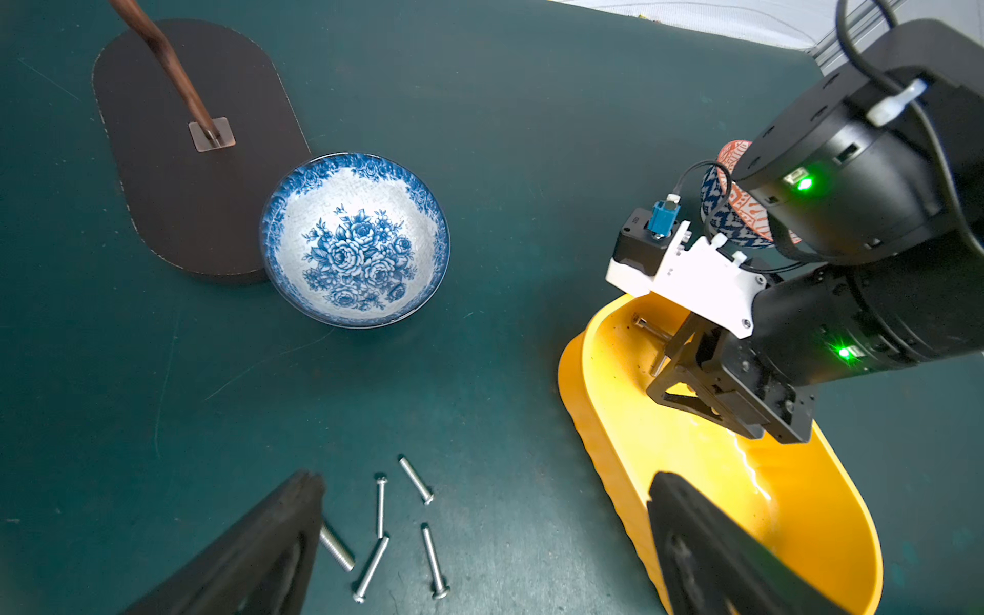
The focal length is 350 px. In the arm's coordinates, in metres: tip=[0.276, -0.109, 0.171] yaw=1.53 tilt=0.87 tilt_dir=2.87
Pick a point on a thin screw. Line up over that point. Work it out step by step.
Thin screw: at (405, 462)
Going straight down, the gripper lands at: (425, 461)
Error right in the image: about -0.014 m
Error up in the image: about 0.000 m
Image right, in the arm's axes = (cos(yaw), sin(yaw)) = (cos(1.53), sin(1.53)) = (0.041, 0.999)
Image up, in the arm's axes = (-sin(yaw), cos(yaw)) = (-0.999, 0.041)
Move = error right * image right + error up * image up = -0.014 * (0.041, 0.999) + 0.000 * (-0.999, 0.041) = (-0.001, -0.014) m
New position = tip + move = (0.276, -0.109) + (-0.001, -0.014) = (0.275, -0.123) m
Length of the move = sqrt((-0.001)^2 + (-0.014)^2) = 0.014 m
Lined up to begin with (within 0.02 m)? 0.014 < 0.02, so yes
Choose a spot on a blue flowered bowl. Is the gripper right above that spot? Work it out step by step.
Blue flowered bowl: at (353, 229)
Going straight down, the gripper lands at: (425, 461)
Error right in the image: about -0.066 m
Error up in the image: about 0.154 m
Image right, in the arm's axes = (cos(yaw), sin(yaw)) = (cos(1.53), sin(1.53)) = (0.041, 0.999)
Image up, in the arm's axes = (-sin(yaw), cos(yaw)) = (-0.999, 0.041)
Move = error right * image right + error up * image up = -0.066 * (0.041, 0.999) + 0.154 * (-0.999, 0.041) = (-0.157, -0.060) m
New position = tip + move = (0.276, -0.109) + (-0.157, -0.060) = (0.119, -0.169) m
Length of the move = sqrt((-0.157)^2 + (-0.060)^2) = 0.168 m
Lined up (within 0.02 m)? 0.168 >= 0.02, so no
